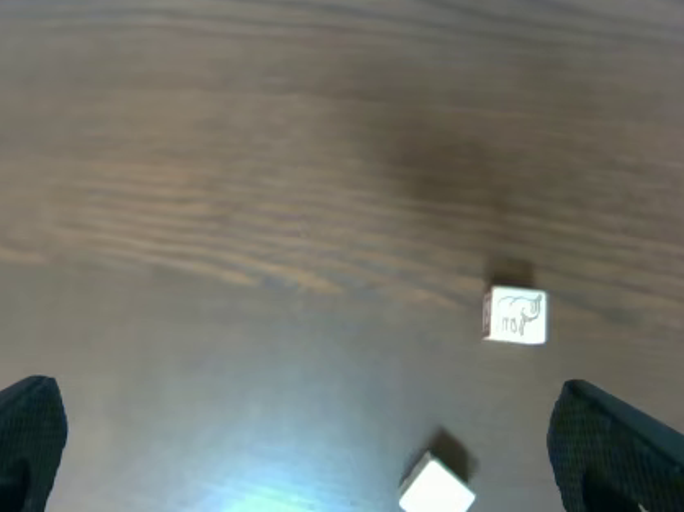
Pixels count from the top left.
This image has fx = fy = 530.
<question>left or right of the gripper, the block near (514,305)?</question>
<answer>right</answer>
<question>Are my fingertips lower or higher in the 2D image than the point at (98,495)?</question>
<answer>higher</answer>
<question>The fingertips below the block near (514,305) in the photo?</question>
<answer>yes</answer>
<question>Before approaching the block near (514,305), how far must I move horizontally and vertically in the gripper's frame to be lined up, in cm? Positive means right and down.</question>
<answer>[12.5, 10.9]</answer>
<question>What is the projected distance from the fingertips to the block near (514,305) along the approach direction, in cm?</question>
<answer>18.5</answer>
